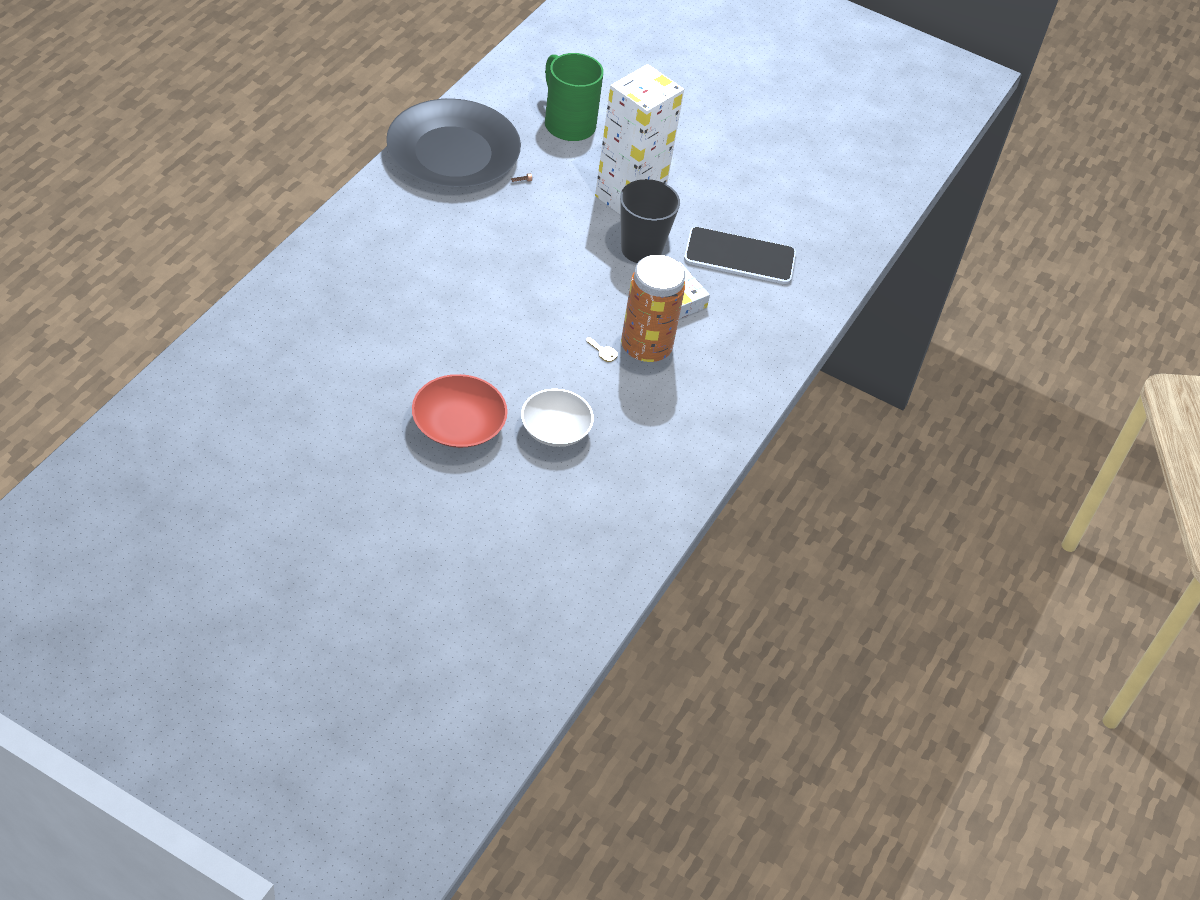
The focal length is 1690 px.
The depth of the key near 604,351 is 2.2 meters.
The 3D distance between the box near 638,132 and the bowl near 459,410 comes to 0.5 meters.
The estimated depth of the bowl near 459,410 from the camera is 2.1 meters.
